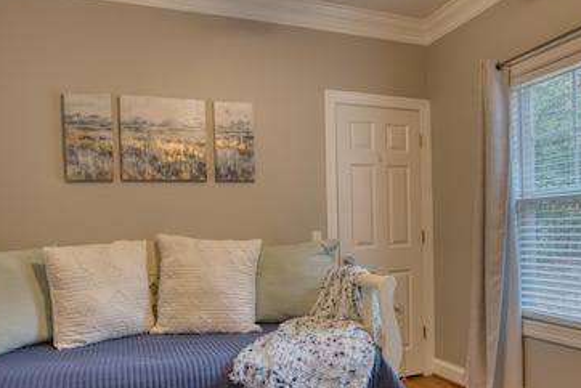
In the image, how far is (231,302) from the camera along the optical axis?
217 cm

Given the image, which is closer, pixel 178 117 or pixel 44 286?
pixel 44 286

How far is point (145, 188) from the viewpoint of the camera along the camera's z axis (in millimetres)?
2628

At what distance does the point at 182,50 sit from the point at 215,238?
108cm

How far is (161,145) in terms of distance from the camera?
8.72 ft

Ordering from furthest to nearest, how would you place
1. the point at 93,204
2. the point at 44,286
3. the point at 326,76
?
the point at 326,76 → the point at 93,204 → the point at 44,286

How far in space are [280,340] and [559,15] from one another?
2037mm

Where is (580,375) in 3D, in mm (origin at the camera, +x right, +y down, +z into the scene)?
(1392, 875, 2054)

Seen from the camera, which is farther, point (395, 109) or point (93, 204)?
point (395, 109)

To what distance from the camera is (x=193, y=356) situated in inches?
68.6

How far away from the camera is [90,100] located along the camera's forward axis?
257 centimetres

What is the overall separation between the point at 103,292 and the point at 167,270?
0.31 m

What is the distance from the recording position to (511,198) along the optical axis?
2465 millimetres

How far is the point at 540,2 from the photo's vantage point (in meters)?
2.40

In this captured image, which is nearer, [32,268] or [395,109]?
[32,268]

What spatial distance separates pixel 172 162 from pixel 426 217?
169cm

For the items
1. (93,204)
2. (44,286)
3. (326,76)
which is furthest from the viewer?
(326,76)

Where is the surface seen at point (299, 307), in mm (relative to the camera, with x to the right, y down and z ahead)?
(49, 593, 2339)

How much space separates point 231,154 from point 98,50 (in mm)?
872

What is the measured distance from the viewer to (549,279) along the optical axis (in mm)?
2282

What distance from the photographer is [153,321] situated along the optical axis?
2.22m

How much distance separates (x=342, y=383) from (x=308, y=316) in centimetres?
59

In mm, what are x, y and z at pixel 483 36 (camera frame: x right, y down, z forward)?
(1132, -904, 2754)
